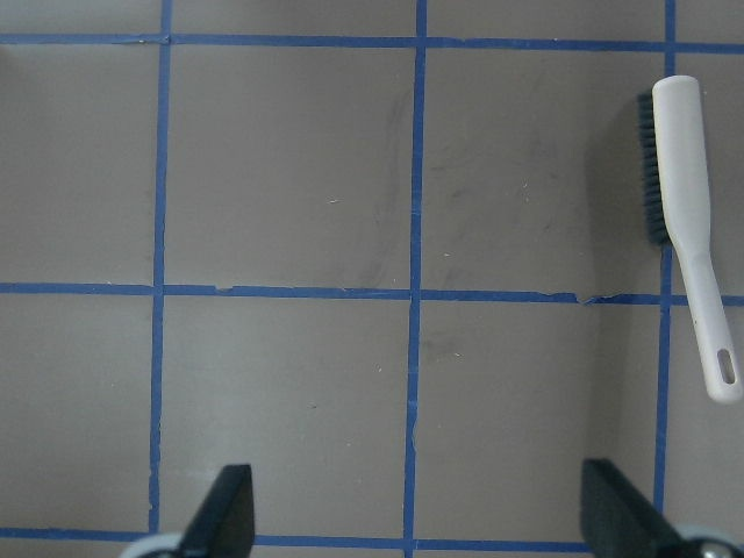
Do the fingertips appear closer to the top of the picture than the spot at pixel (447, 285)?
No
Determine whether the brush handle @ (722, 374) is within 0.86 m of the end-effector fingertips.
Yes
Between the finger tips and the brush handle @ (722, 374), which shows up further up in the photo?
The brush handle @ (722, 374)
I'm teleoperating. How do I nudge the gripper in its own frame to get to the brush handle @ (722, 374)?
Right 0.261 m; down 0.044 m; forward 0.264 m
